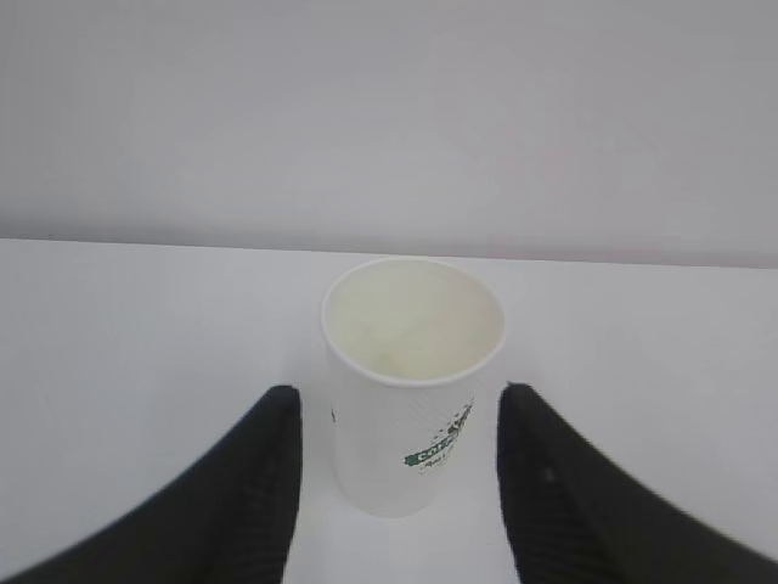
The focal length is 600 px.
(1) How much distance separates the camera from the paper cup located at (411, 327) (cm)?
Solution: 32.1 cm.
